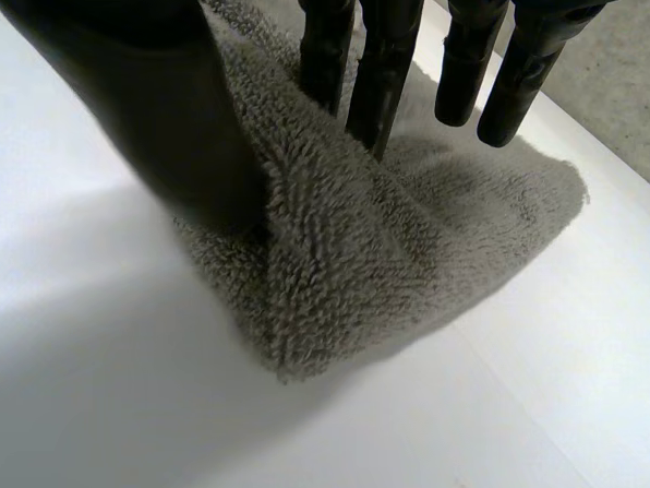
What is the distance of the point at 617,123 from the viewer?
558 mm

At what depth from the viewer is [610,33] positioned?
54.0 centimetres

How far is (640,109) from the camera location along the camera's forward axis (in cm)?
53.9

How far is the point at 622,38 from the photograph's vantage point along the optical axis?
1.752 ft

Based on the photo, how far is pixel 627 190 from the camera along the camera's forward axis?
0.47 metres

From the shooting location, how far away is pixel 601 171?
47.3cm

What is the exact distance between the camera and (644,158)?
1.800ft

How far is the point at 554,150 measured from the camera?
439mm

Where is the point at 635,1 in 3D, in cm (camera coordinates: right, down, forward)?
(38.2, -29.8, 51.7)

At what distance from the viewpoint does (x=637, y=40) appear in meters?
0.53
